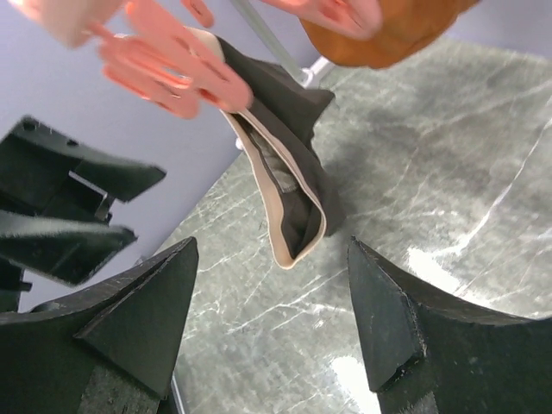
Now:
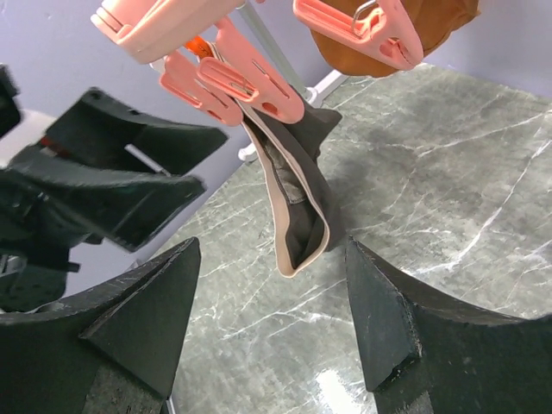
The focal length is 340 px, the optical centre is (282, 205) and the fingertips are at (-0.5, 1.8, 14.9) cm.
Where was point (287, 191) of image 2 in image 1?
[279, 179]
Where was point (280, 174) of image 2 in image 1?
[270, 162]
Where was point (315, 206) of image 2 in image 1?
[309, 194]
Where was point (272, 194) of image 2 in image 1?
[261, 184]
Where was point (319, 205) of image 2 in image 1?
[315, 193]
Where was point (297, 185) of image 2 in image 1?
[289, 173]
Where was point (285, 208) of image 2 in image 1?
[277, 198]
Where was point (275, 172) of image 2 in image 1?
[264, 161]
